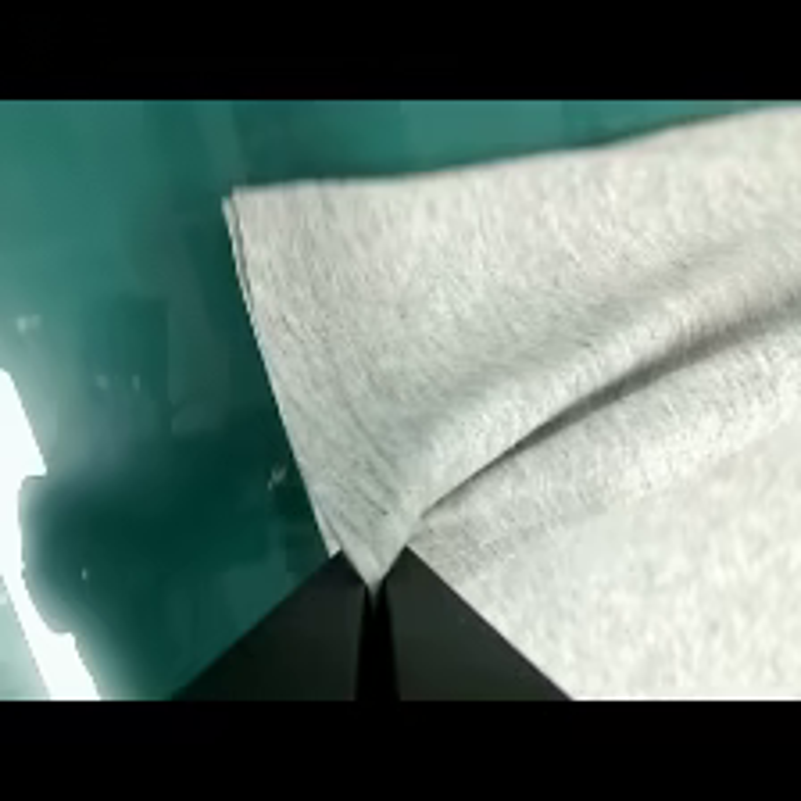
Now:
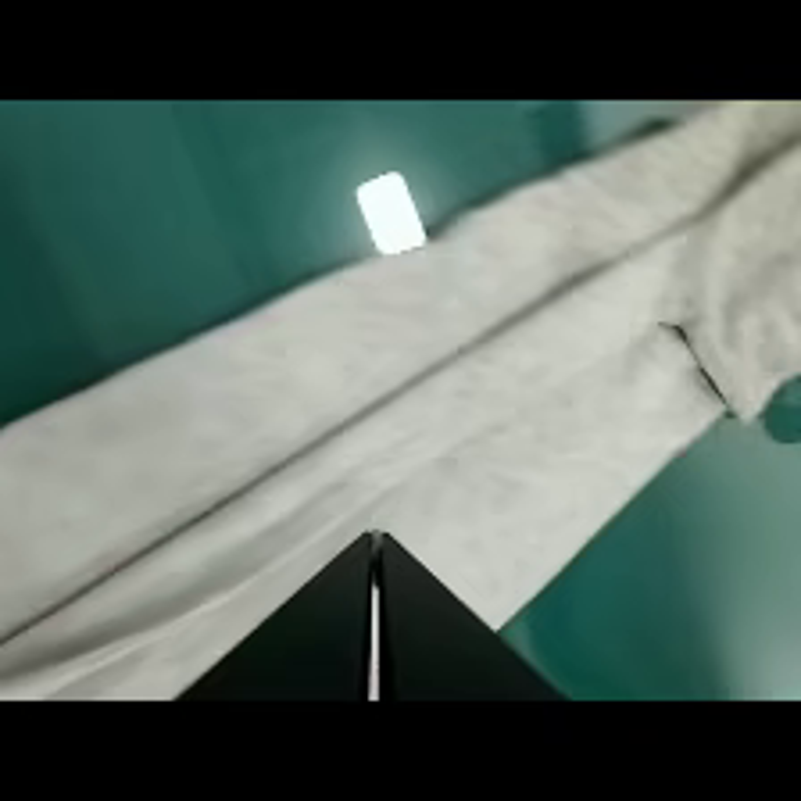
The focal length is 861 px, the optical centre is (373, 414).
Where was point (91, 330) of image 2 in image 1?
out of view
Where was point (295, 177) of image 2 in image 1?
out of view
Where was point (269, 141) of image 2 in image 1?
out of view
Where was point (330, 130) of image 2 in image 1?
out of view
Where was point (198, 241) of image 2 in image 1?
out of view
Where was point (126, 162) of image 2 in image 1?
out of view
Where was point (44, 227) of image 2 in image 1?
out of view
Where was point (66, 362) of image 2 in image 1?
out of view
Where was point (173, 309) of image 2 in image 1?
out of view
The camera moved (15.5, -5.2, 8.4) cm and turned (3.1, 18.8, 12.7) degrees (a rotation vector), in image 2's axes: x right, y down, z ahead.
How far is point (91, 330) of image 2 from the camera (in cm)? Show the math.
In image 1: out of view, so can't triangulate
Depth ~ 26.3 cm
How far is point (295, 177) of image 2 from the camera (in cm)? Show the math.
In image 1: out of view, so can't triangulate
Depth ~ 30.6 cm
